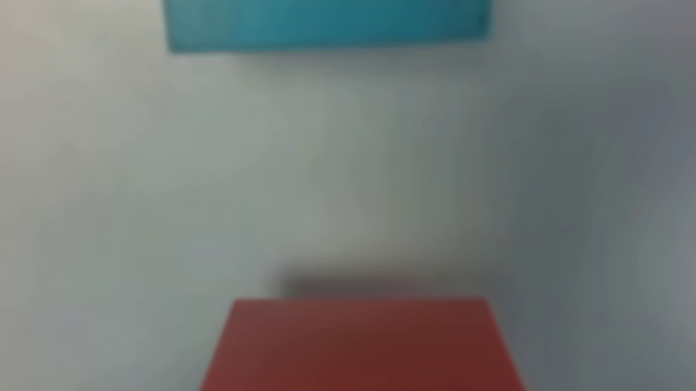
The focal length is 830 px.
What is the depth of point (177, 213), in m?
0.15
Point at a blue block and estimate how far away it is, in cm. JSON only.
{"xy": [329, 3], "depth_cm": 10.7}
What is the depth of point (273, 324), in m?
0.13
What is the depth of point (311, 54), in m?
0.15
